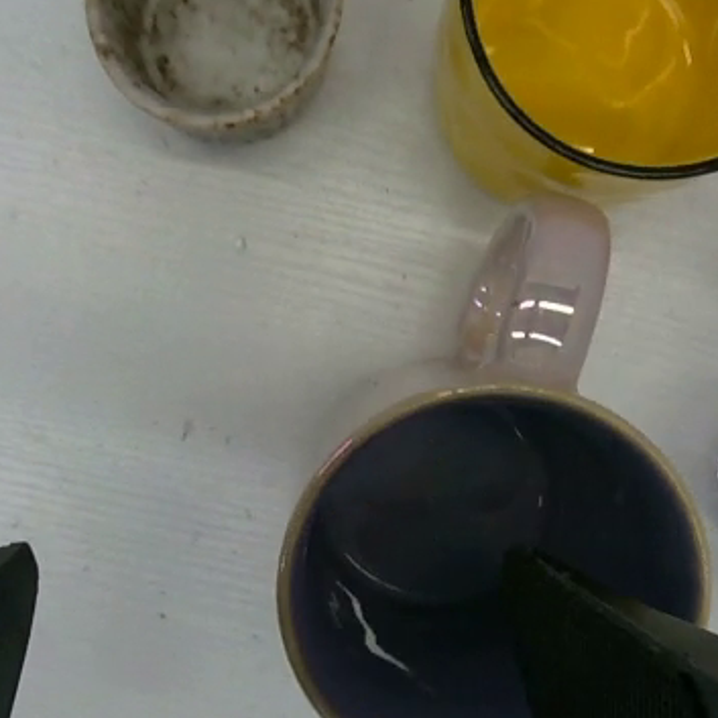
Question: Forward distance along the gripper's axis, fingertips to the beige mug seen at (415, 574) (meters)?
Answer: 0.057 m

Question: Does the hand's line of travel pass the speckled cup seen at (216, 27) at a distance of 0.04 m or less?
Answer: yes

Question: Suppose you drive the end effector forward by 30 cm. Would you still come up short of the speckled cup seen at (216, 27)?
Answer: no

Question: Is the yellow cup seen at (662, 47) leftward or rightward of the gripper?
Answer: right

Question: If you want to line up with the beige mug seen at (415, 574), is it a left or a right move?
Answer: right

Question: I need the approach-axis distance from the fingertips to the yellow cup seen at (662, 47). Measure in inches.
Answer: 6.5 in

